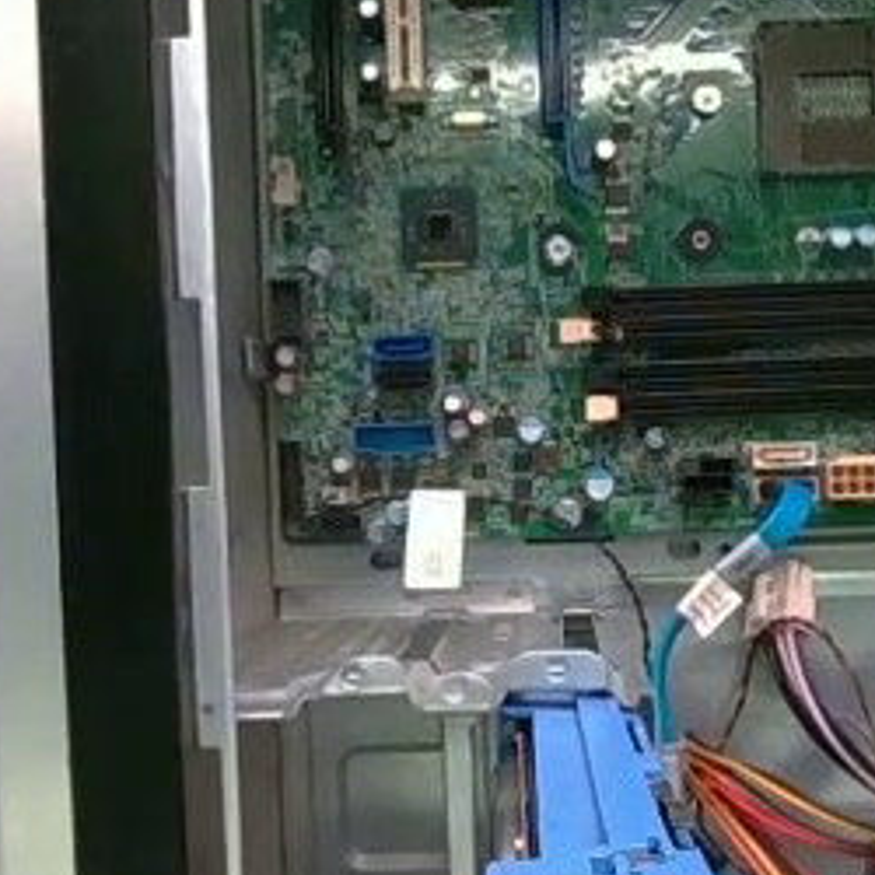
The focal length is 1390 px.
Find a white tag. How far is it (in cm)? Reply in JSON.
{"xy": [432, 505], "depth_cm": 32.8}
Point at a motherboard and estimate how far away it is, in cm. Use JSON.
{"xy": [652, 232], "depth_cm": 37.9}
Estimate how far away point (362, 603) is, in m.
0.390
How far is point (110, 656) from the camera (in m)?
0.229
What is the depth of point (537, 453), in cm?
38.0
